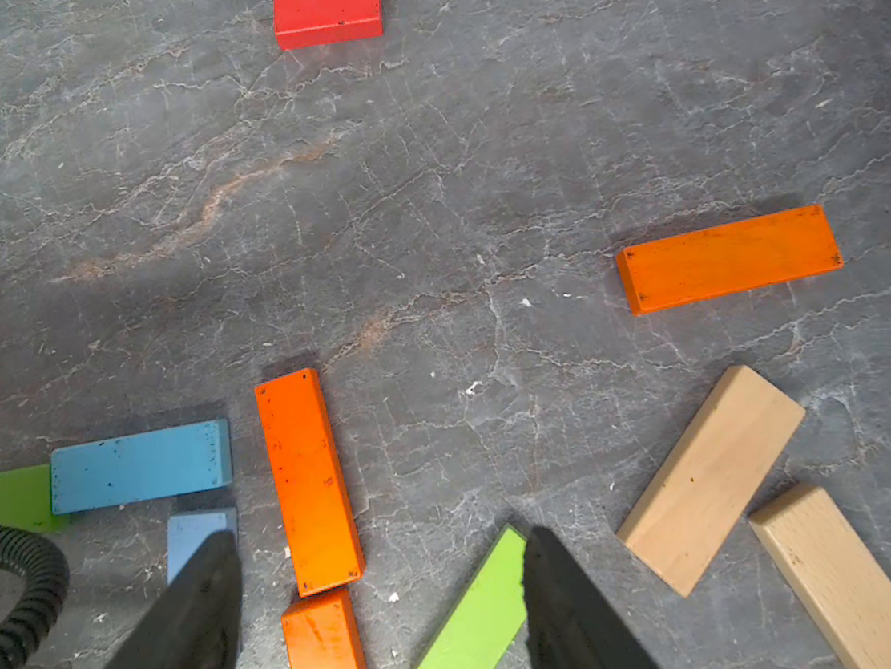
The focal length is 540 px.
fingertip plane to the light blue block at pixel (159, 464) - 5 inches
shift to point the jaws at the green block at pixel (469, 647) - 1 inch to the right, 6 inches down
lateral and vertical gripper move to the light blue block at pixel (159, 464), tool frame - 4 inches left; 4 inches down
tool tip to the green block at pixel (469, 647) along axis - 3 inches
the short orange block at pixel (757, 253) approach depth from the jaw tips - 6 inches
